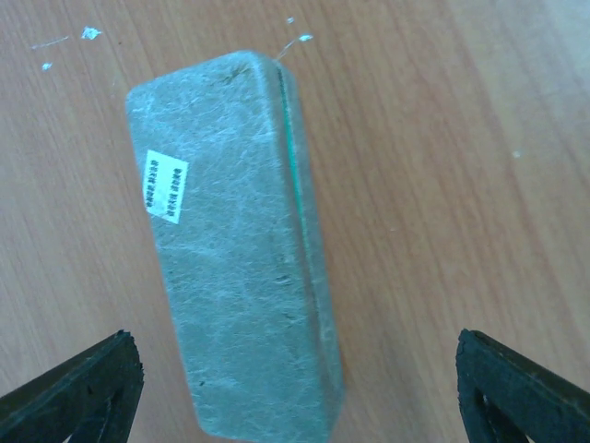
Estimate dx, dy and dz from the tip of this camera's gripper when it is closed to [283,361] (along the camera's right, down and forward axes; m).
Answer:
(-0.005, 0.019, 0.044)

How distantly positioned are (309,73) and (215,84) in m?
0.044

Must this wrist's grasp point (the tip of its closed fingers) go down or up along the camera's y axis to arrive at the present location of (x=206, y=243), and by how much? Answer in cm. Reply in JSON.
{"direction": "up", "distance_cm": 2.7}

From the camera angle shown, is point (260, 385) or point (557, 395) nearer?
point (557, 395)

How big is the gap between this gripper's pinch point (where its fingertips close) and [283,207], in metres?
0.052

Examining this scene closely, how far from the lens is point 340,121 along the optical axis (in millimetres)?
150

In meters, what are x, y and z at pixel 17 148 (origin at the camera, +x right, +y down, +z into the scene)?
(-0.171, -0.046, 0.222)

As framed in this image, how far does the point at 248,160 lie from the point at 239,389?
95 mm

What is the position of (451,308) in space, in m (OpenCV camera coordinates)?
(0.066, 0.036, 0.150)

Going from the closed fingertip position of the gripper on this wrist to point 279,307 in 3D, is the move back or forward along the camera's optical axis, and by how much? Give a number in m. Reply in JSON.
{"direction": "forward", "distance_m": 0.040}

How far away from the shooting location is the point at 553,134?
0.412 feet

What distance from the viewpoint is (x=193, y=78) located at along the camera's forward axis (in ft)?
0.426

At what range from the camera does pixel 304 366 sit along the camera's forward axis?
138 mm

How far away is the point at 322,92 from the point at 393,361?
122 mm

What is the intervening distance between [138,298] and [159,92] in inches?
4.96

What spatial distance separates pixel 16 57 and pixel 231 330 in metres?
0.205

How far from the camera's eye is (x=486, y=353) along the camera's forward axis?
0.079 m

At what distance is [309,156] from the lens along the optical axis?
0.157 meters

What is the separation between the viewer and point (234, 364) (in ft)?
0.485

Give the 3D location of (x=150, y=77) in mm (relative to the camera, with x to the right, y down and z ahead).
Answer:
(-70, -72, 178)

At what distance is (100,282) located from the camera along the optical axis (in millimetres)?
219

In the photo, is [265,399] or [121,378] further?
[265,399]

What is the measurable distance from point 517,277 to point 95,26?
23.0 centimetres

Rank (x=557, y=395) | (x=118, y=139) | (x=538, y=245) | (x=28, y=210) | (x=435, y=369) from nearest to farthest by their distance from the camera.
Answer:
(x=557, y=395) < (x=538, y=245) < (x=435, y=369) < (x=118, y=139) < (x=28, y=210)

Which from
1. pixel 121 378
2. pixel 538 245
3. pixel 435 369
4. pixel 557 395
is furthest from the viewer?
pixel 435 369

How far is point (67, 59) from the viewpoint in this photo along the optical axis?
0.195 metres
